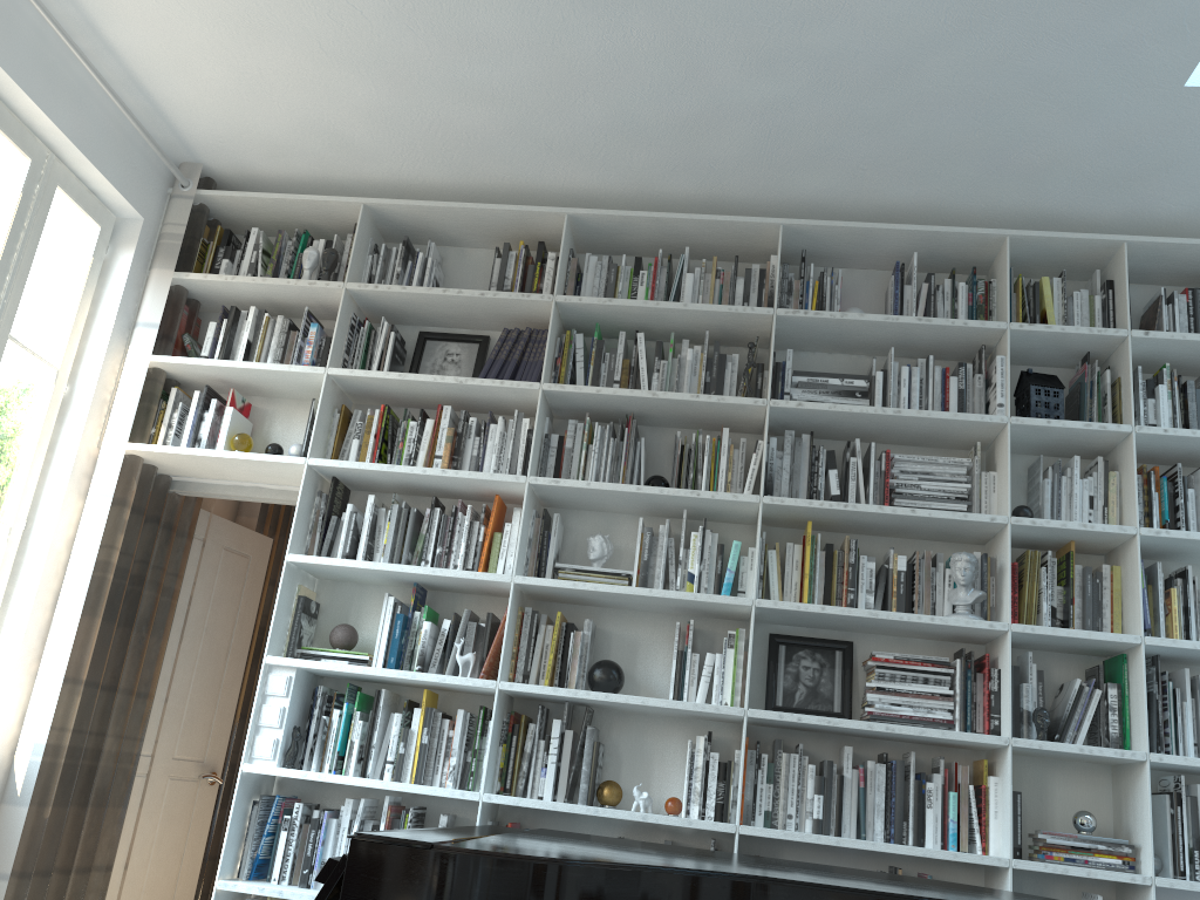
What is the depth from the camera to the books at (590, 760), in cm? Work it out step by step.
Edge pixels: (594, 727), (584, 805)
Real size across the view ≈ 27.3 cm
Size in the image = √((594 − 584)² + (805 − 727)²) = 79 px
Focal length ≈ 1040 px
Distance = focal length × real size / size in the image = 1040 × 27.3 / 79 = 359.4 cm
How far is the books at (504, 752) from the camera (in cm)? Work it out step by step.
Edge pixels: (508, 711), (497, 793)
Real size across the view ≈ 29.2 cm
Size in the image = √((508 − 497)² + (793 − 711)²) = 83 px
Distance = focal length × real size / size in the image = 1040 × 29.2 / 83 = 365.9 cm
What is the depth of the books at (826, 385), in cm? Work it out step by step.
Edge pixels: (792, 382), (868, 386)
Real size across the view ≈ 29.1 cm
Size in the image = √((868 − 792)² + (386 − 382)²) = 76 px
Distance = focal length × real size / size in the image = 1040 × 29.1 / 76 = 398.2 cm
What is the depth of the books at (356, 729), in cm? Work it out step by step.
Edge pixels: (365, 693), (350, 775)
Real size across the view ≈ 29.7 cm
Size in the image = √((365 − 350)² + (775 − 693)²) = 83 px
Distance = focal length × real size / size in the image = 1040 × 29.7 / 83 = 372.1 cm
